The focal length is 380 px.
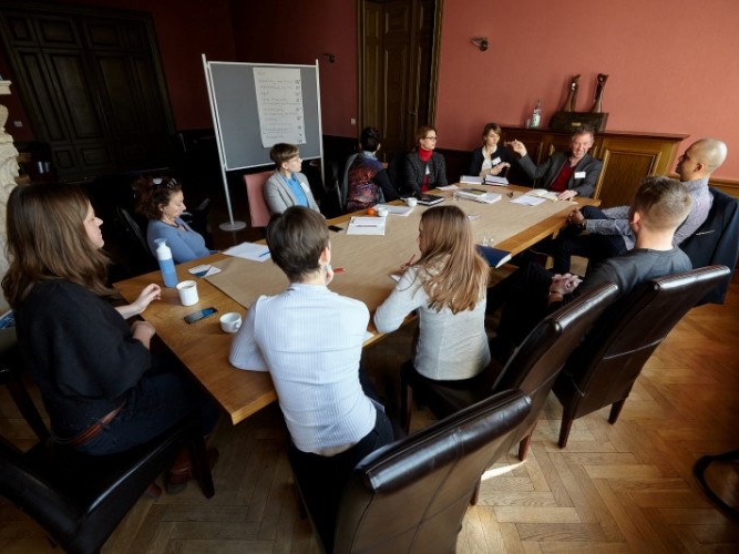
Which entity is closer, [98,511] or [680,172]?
[98,511]

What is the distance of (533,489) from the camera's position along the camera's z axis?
1.61m

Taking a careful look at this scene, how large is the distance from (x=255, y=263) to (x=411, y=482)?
56.5 inches

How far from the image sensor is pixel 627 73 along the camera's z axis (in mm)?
3646

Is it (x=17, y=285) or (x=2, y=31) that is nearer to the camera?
(x=17, y=285)

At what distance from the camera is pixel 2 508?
1533 mm

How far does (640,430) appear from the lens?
1.89 meters

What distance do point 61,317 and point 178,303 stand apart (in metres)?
0.55

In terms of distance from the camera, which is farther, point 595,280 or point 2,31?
point 2,31

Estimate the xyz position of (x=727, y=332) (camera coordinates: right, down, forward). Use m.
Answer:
(2.45, 0.38, 2.64)

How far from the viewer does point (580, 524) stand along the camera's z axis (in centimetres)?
148

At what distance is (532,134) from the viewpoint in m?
4.11

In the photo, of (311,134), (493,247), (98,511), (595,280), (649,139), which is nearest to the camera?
(98,511)

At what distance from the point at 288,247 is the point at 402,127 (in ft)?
16.3

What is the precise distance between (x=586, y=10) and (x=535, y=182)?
5.79 ft

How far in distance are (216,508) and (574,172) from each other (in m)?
3.39

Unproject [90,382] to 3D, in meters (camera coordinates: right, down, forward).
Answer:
(-0.76, 0.29, 1.05)

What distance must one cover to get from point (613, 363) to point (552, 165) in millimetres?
2436

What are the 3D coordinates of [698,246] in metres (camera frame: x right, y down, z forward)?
(1.88, -0.17, 2.21)

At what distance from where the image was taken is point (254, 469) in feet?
5.52

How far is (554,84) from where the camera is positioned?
159 inches

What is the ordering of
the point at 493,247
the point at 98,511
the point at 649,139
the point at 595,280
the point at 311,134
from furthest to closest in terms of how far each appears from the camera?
the point at 311,134, the point at 649,139, the point at 493,247, the point at 595,280, the point at 98,511

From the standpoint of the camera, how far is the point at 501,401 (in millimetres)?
727
